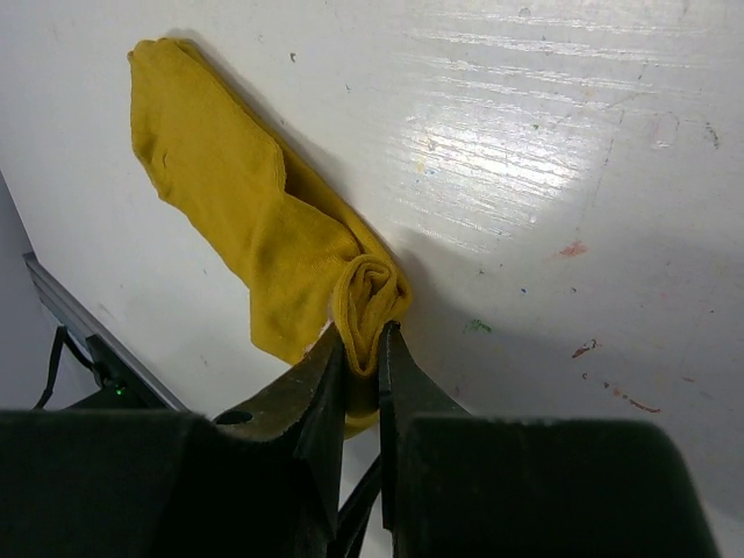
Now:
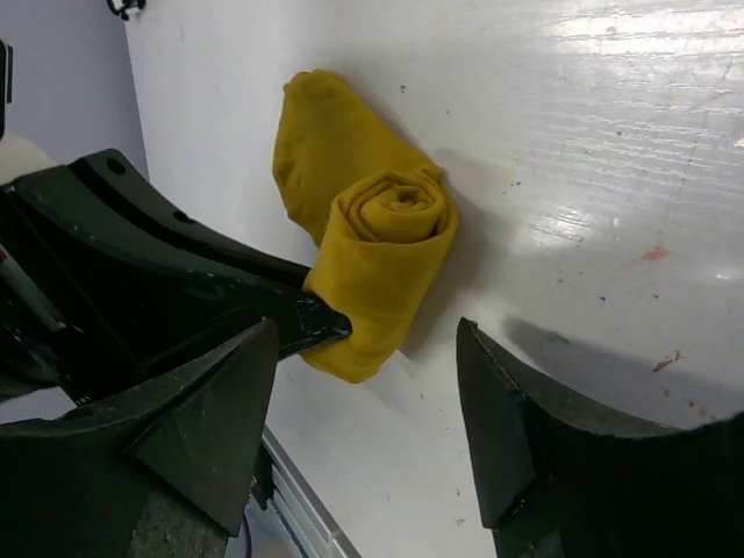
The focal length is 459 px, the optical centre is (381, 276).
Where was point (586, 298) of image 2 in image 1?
[507, 289]
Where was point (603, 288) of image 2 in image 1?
[524, 281]
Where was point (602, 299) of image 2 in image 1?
[523, 291]
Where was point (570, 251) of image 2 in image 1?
[489, 244]
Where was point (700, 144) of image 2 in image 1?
[617, 144]
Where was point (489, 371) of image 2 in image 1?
on the gripper
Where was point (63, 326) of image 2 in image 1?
out of view
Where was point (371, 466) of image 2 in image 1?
hidden
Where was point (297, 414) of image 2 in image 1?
[212, 397]
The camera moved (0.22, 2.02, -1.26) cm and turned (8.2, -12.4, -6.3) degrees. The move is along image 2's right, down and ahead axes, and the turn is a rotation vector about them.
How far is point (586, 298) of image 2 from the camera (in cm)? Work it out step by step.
Match in image 1: (507, 289)
Lens distortion: small
Corrected for the turn = (507, 289) rotated by (-8.2, 12.4, 6.3) degrees = (619, 381)
Shift in y = 381 − 298 = 83 px
Pixels from centre = 381 − 276 = 105 px
Depth = (focal length × move down − pixels from centre × move ahead) / shift = (459 × 2.02 − 105 × (-1.26)) / 83 = (927.18 − (-132.3)) / 83 = 1059.48 / 83 = 12.8 cm
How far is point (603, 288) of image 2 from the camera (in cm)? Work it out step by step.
Match in image 1: (524, 281)
Lens distortion: small
Corrected for the turn = (524, 281) rotated by (-8.2, 12.4, 6.3) degrees = (641, 375)
Shift in y = 375 − 288 = 87 px
Pixels from centre = 375 − 276 = 99 px
Depth = (focal length × move down − pixels from centre × move ahead) / shift = (459 × 2.02 − 99 × (-1.26)) / 87 = (927.18 − (-124.74)) / 87 = 1051.92 / 87 = 12.1 cm
